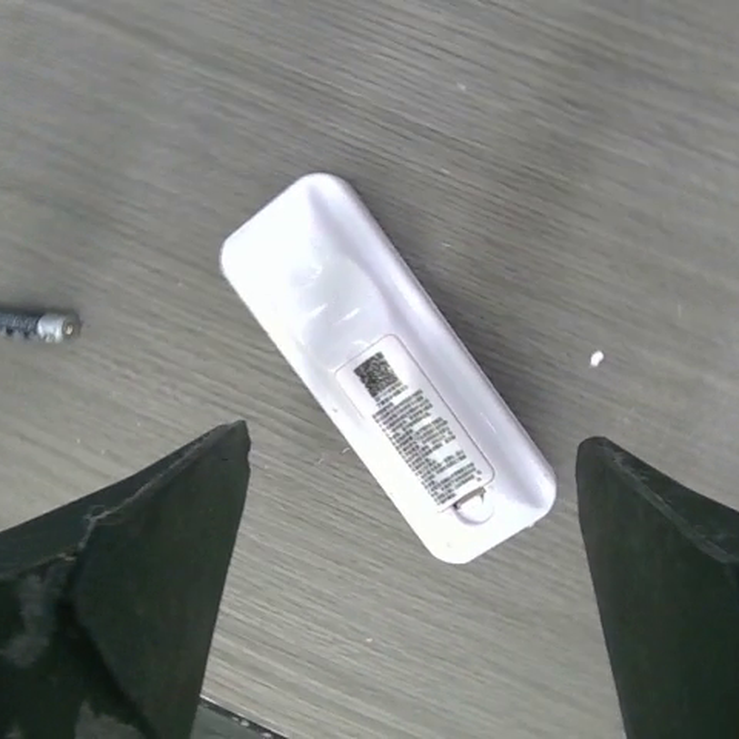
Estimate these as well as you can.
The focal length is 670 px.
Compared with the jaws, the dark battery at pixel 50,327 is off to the left.
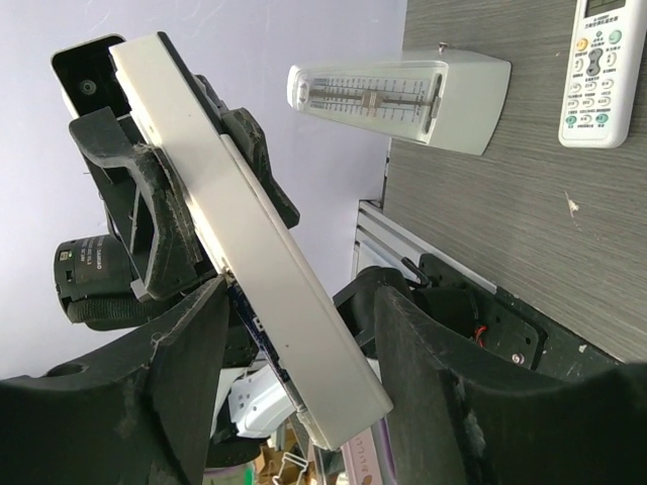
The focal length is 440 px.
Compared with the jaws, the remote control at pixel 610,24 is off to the right.
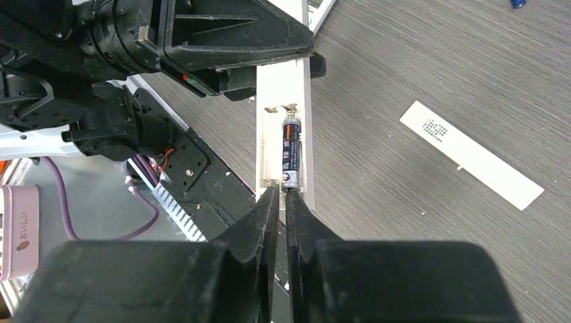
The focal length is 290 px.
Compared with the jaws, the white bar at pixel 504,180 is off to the right.
